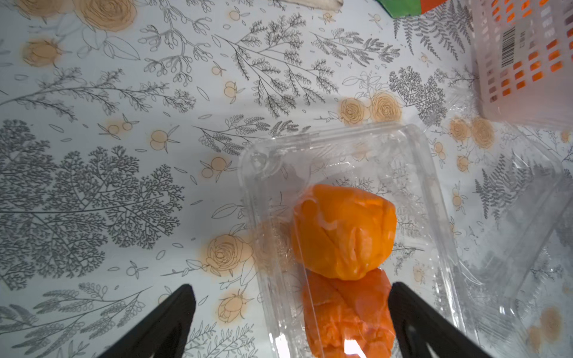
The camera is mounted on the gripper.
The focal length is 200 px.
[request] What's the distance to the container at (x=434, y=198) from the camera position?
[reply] 8.7 inches
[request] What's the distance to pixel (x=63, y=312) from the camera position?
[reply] 5.1 inches
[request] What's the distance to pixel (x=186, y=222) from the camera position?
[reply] 6.1 inches
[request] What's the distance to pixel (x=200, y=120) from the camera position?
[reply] 6.5 inches
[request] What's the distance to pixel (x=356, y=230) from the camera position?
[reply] 5.3 inches
